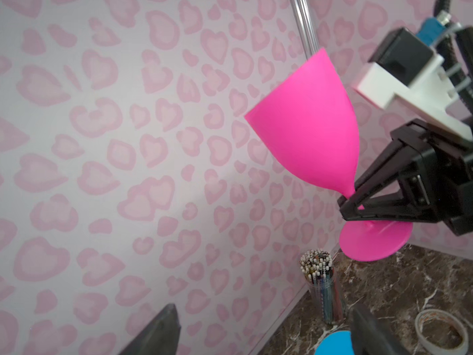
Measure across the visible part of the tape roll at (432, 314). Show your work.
Actual size ≈ 9.6 cm
Edge pixels: (427, 350), (456, 318)
Size in pixels = sqrt((456 - 427)^2 + (350 - 318)^2) = 43 px
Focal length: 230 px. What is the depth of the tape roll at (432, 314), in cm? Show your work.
Distance = focal length * actual size / size in pixels = 230 * 9.6 / 43 = 51.3 cm
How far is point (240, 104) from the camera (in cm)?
59.6
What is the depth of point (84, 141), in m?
0.412
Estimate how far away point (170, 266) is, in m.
0.517
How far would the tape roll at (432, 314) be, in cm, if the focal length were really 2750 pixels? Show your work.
Distance = focal length * actual size / size in pixels = 2750 * 9.6 / 43 = 614.0 cm
